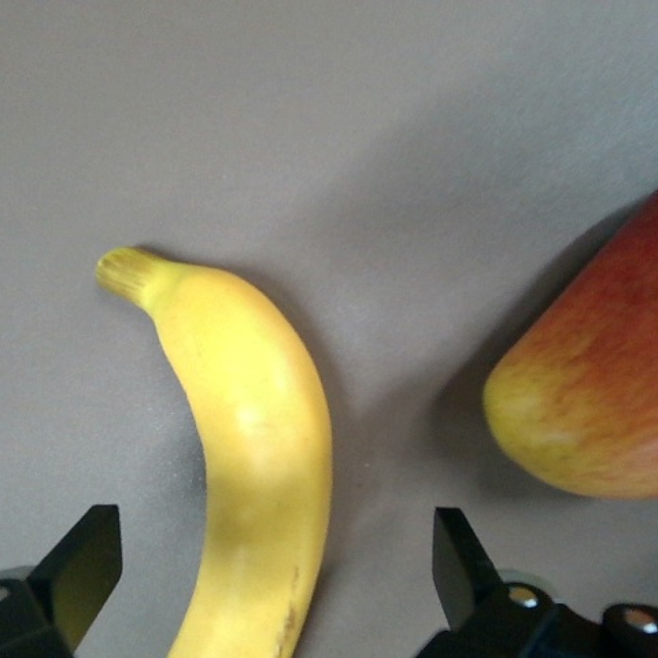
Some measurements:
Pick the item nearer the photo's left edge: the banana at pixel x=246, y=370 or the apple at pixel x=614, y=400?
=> the banana
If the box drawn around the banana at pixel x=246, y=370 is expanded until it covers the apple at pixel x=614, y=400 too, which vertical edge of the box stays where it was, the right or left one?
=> left
